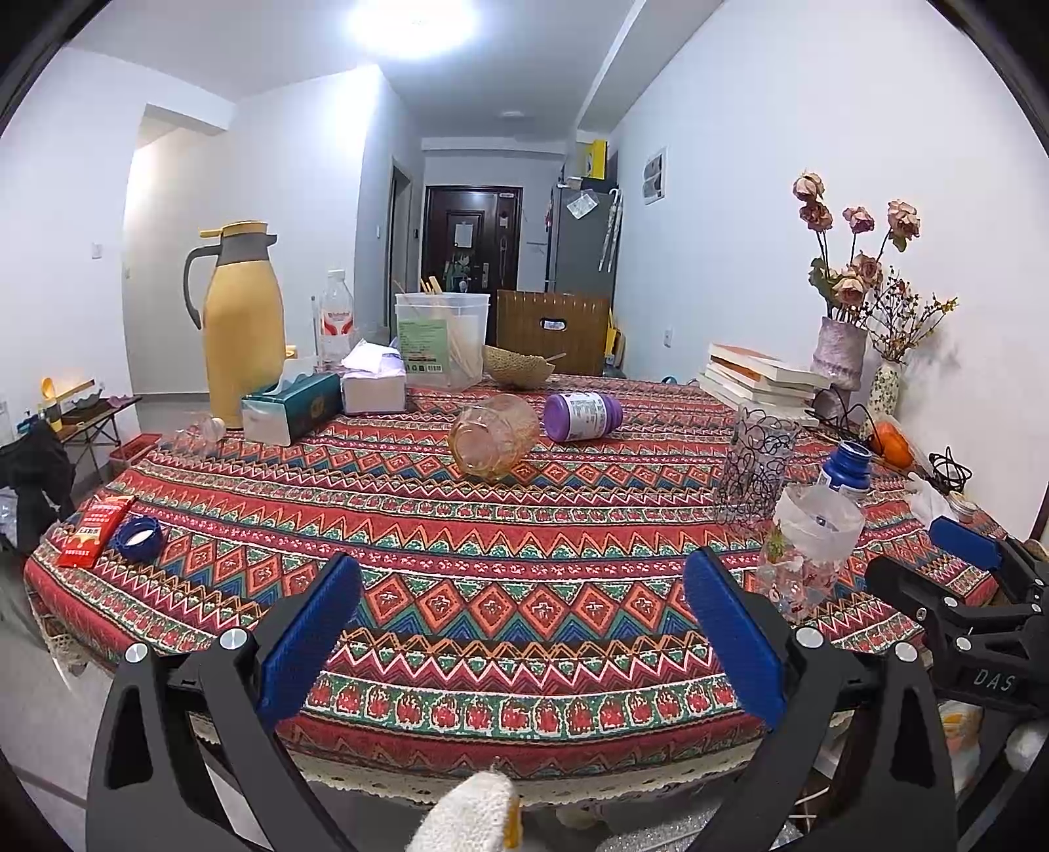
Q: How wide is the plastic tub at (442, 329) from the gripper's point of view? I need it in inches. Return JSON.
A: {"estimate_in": 6.3}
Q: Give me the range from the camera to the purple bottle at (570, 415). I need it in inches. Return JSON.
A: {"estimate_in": 19.7}
